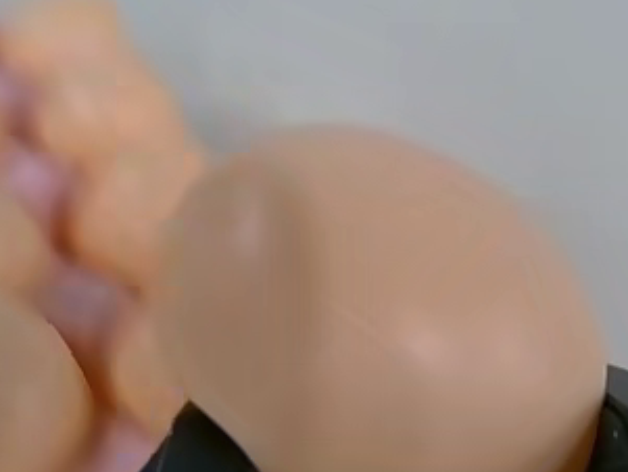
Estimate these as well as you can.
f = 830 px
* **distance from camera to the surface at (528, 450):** 71 millimetres
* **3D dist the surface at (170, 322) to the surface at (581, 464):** 42 millimetres
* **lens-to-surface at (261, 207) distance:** 77 millimetres
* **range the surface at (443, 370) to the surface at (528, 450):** 11 millimetres
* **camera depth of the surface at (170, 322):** 79 millimetres
